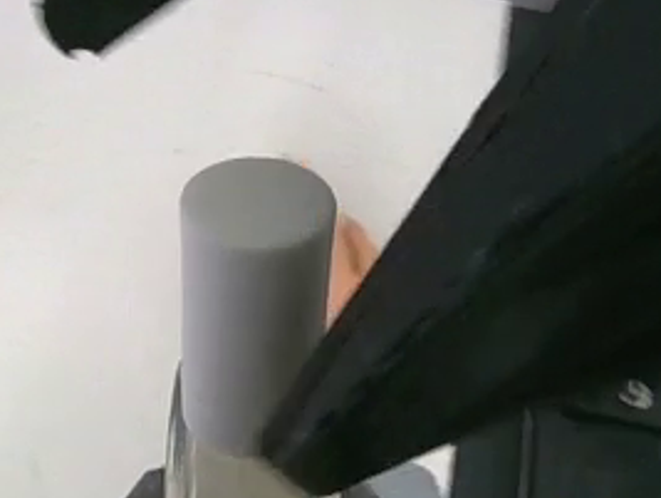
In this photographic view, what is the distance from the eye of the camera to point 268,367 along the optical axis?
0.340 feet

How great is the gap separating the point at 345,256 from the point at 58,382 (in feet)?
0.516

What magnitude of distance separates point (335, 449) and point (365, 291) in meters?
0.017

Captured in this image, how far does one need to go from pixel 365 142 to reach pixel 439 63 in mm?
98

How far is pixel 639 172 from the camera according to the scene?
0.220ft

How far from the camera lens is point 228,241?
0.096m

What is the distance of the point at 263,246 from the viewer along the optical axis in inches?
3.75

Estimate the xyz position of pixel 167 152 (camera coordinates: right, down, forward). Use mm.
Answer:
(-96, -56, 577)

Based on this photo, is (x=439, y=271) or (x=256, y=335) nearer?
(x=439, y=271)

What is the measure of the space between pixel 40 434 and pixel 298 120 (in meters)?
0.263

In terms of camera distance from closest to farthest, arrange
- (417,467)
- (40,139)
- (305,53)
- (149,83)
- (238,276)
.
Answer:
1. (238,276)
2. (417,467)
3. (40,139)
4. (149,83)
5. (305,53)

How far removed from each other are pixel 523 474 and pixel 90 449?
0.205m

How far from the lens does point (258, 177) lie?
10.3 cm

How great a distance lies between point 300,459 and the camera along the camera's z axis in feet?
0.313

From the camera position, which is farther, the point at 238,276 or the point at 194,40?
the point at 194,40

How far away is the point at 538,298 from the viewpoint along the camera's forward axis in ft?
0.259

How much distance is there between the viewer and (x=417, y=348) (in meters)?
0.082

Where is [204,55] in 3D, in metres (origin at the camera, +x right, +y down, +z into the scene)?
(-0.082, -0.123, 0.642)

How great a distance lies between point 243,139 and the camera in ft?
1.941

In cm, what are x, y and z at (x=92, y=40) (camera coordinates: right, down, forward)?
(-3.6, -3.1, 14.9)

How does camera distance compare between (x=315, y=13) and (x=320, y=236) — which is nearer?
(x=320, y=236)

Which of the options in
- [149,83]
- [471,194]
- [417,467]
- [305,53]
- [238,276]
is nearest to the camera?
[471,194]

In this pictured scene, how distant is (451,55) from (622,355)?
0.607 m
